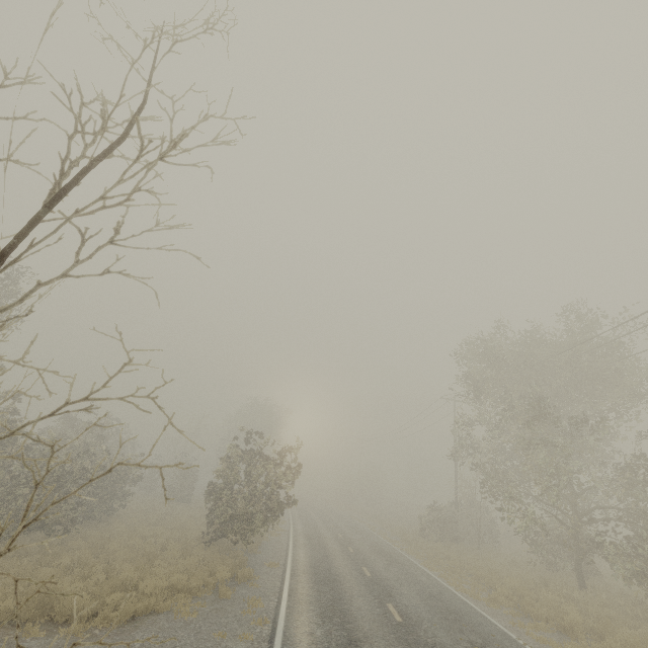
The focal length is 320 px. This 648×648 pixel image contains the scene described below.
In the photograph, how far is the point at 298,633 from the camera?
8.77m

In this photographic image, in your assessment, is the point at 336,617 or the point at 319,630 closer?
the point at 319,630

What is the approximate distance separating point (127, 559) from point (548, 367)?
22563mm

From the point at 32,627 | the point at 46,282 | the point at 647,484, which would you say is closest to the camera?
the point at 46,282

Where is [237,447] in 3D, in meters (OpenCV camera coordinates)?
(-4.87, 6.92, 18.22)

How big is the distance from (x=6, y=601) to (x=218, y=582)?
6394 millimetres

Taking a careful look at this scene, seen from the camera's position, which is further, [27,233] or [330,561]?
[330,561]

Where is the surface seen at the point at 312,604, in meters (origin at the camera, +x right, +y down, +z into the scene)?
(-0.39, 9.30, 10.73)

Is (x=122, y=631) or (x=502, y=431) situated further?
(x=502, y=431)

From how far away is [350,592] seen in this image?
12102 mm

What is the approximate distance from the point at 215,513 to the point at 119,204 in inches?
725

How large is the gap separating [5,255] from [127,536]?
20529 millimetres

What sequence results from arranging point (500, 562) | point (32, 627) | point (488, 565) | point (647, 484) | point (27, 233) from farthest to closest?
point (500, 562) → point (488, 565) → point (647, 484) → point (32, 627) → point (27, 233)

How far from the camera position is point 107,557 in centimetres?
1375

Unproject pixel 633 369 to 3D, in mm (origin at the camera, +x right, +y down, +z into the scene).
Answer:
(17080, 2488, 17891)

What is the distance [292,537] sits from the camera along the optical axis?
22297 mm

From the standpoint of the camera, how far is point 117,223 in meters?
3.98

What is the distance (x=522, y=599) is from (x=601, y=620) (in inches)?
99.9

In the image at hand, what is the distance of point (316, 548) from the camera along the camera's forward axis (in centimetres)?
1922

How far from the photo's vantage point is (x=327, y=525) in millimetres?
28344

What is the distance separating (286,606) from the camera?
1048cm

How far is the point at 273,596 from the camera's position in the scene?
38.1 feet

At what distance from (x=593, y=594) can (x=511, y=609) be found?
250 inches
